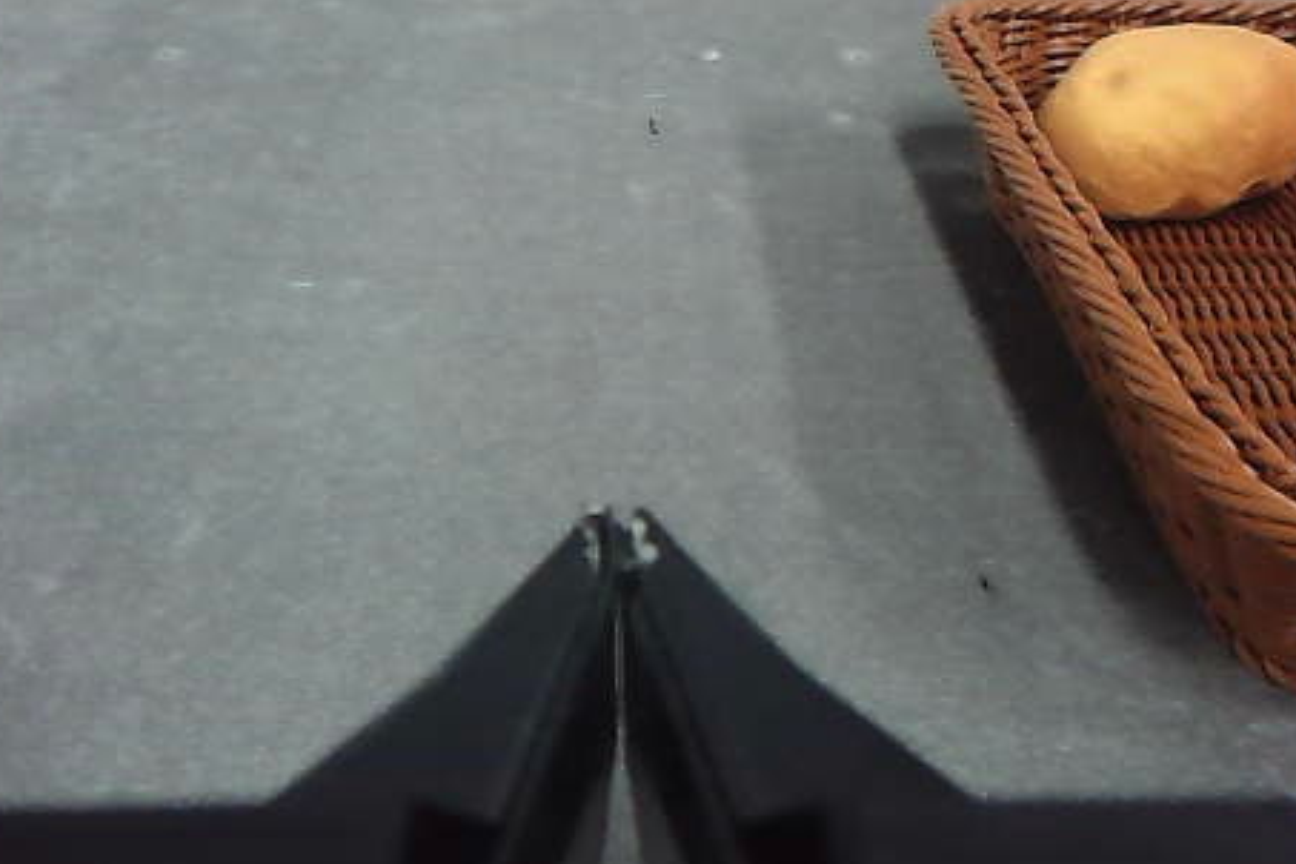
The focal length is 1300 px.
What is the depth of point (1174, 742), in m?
0.262
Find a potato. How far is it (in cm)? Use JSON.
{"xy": [1182, 115], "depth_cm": 39.2}
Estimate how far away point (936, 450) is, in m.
0.338
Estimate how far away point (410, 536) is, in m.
0.306
